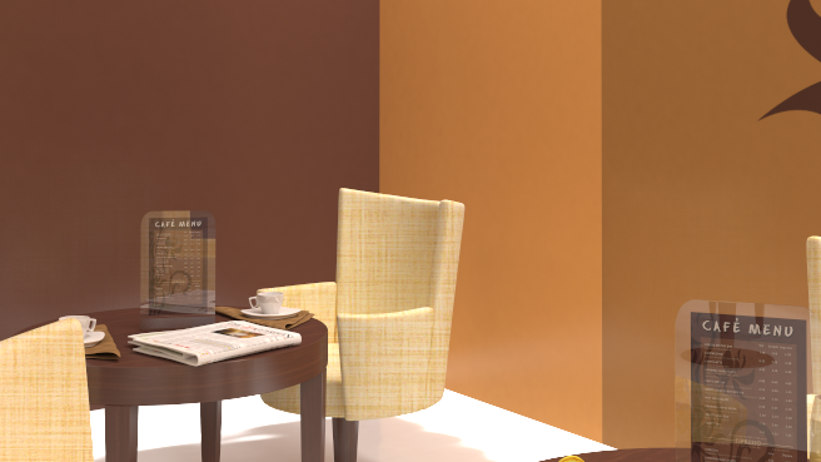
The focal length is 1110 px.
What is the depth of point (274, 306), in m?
3.30
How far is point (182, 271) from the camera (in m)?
3.16
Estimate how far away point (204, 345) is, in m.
2.90
